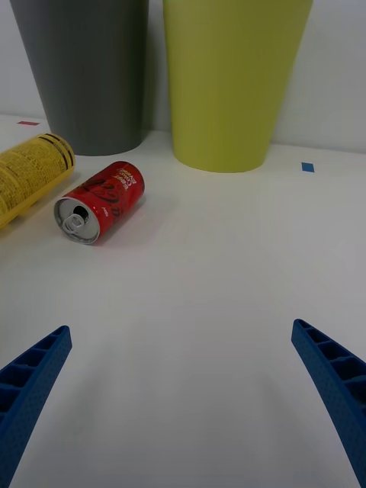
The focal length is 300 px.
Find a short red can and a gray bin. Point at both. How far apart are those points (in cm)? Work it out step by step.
Short red can: at (101, 200), depth ≈ 29.3 cm
Gray bin: at (85, 69), depth ≈ 40.7 cm
Offset across the image ≈ 20.4 cm
Depth offset = 40.7 - 29.3 = 11.4 cm
Total distance = √(offset across the image² + depth offset²) = √(20.4² + 11.4²) = 23.4 cm
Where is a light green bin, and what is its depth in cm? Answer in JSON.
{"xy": [232, 77], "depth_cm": 37.0}
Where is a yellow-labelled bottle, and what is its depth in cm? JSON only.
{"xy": [29, 177], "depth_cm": 32.6}
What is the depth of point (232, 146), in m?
0.44
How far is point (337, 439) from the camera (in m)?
0.17
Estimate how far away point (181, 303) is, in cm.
25.0
